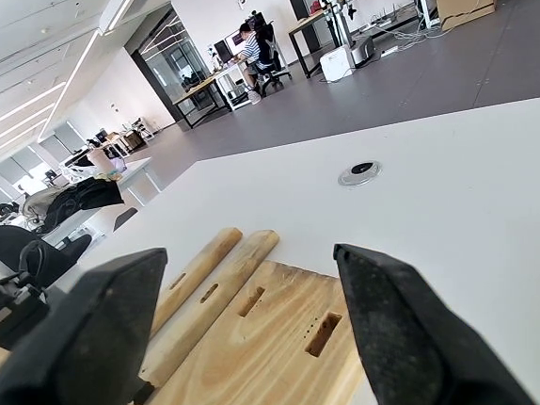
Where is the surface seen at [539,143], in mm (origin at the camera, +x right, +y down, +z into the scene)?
(256, -55, 284)

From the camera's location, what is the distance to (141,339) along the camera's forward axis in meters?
0.076

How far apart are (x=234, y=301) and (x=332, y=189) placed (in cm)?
21.2

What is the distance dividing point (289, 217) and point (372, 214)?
122 millimetres

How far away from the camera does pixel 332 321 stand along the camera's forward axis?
0.210m

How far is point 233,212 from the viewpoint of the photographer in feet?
1.690

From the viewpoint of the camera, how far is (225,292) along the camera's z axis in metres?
0.305

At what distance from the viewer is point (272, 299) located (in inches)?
10.07

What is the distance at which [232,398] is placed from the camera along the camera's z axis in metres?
0.192

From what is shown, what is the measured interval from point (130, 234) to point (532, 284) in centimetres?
85.3

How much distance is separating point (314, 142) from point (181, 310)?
0.382 meters

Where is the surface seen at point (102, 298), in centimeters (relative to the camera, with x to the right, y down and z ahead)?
(-3.7, 2.1, 6.0)

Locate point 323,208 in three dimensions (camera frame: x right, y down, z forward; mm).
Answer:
(71, 9, 385)

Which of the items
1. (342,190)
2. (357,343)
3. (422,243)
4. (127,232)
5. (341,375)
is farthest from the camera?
(127,232)

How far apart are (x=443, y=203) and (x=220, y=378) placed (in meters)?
0.260

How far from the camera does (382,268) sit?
0.229ft

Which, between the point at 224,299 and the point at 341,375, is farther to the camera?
the point at 224,299

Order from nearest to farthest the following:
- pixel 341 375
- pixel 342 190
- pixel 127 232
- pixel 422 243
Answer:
pixel 341 375 → pixel 422 243 → pixel 342 190 → pixel 127 232

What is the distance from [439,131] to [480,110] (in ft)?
0.158

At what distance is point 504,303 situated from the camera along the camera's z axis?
19.5 centimetres

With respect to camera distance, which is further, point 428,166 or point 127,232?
point 127,232

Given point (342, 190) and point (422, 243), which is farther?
point (342, 190)

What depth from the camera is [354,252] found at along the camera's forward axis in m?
0.087
